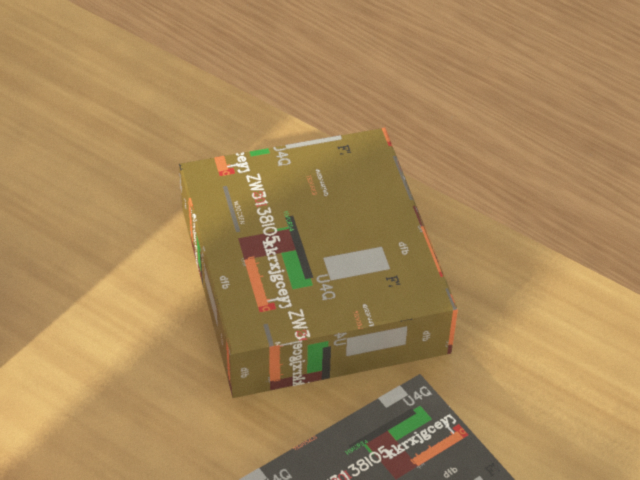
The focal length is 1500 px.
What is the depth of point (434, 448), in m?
0.48
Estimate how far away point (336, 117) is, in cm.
146.3
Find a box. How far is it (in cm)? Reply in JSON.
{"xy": [315, 262], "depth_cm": 52.0}
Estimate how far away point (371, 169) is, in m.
0.55
